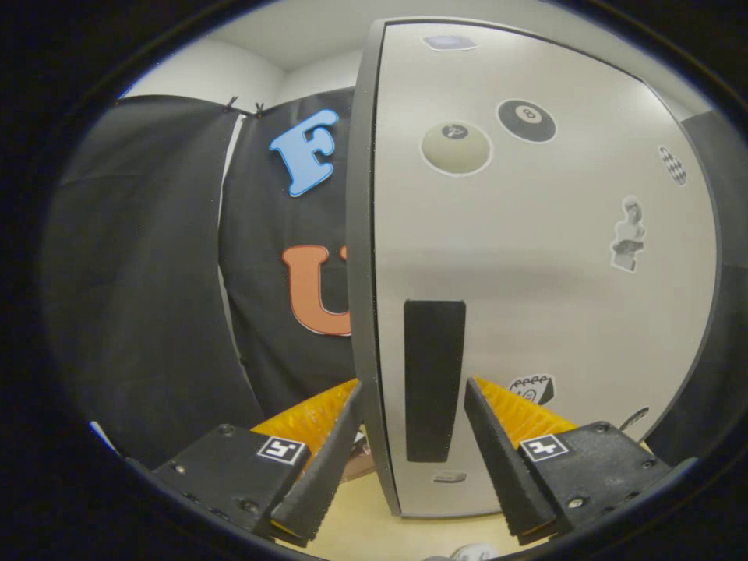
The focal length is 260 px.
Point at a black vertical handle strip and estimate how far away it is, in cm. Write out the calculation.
Location: (433, 373)
Opposite edges: (404, 381), (460, 381)
Apparent size = 460 - 404 = 56 px
True size ≈ 3.6 cm
Distance from the camera = focal length * true size / apparent size = 260 * 3.6 / 56 = 16.7 cm
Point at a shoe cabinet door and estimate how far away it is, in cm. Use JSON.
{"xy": [540, 257], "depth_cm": 13.6}
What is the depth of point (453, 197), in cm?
13.7
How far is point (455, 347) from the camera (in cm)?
14.9
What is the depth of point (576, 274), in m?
0.135
